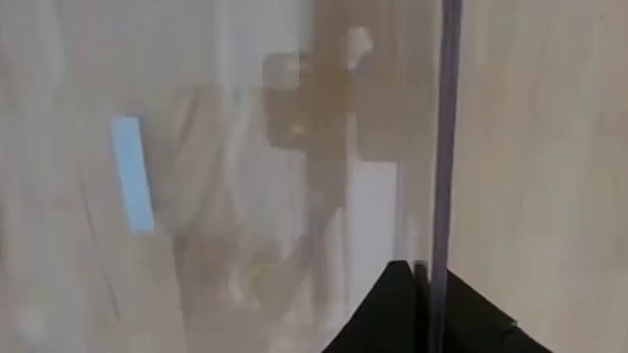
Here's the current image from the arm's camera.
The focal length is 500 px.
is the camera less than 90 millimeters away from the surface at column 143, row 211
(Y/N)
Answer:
N
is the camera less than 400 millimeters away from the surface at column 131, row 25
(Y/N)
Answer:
Y
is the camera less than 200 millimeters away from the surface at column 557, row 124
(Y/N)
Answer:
Y
